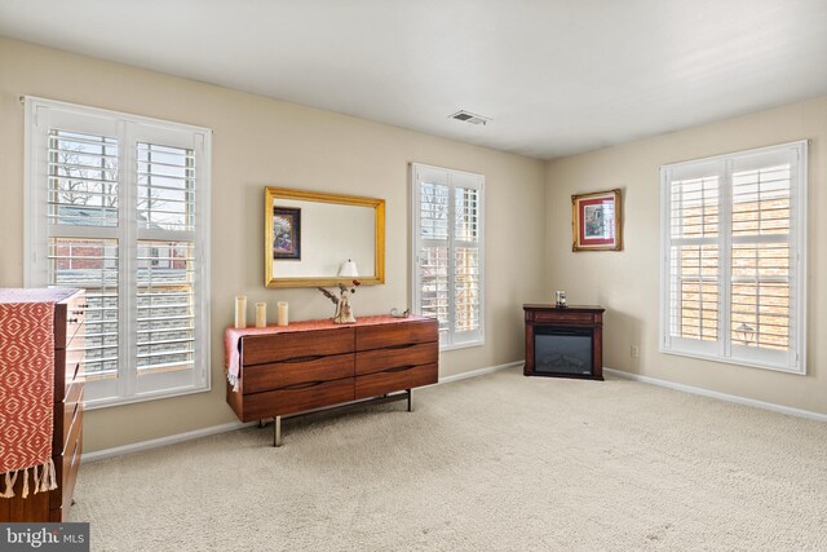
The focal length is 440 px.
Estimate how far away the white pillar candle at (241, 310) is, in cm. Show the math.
Endpoints: (240, 295), (240, 329)
Actual size ≈ 25.0 cm
Apparent size = 329 - 295 = 34 px
Distance = focal length · actual size / apparent size = 440 · 25.0 / 34 = 323.5 cm
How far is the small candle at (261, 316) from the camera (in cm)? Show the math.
Endpoints: (261, 302), (260, 328)
Actual size ≈ 19.5 cm
Apparent size = √((261 - 260)² + (328 - 302)²) = 26 px
Distance = focal length · actual size / apparent size = 440 · 19.5 / 26 = 330.0 cm
